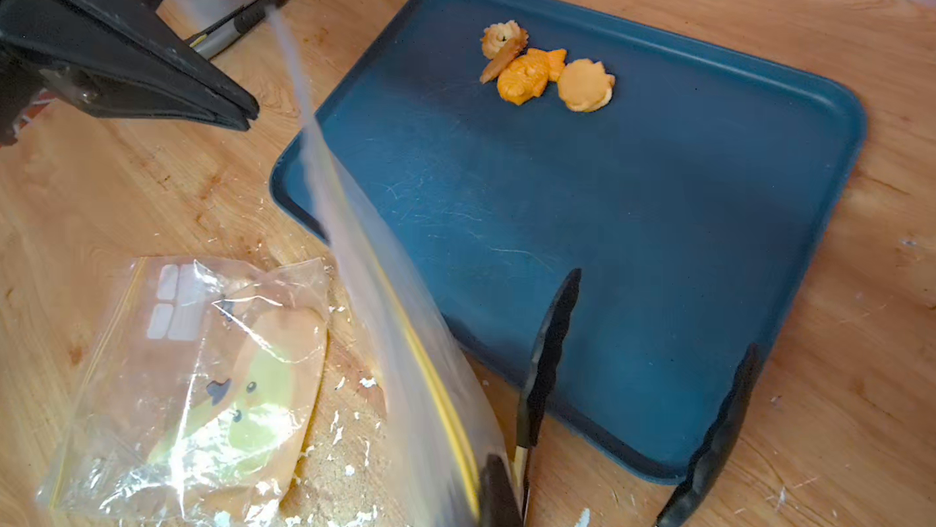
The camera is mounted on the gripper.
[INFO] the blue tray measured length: 39.4 centimeters
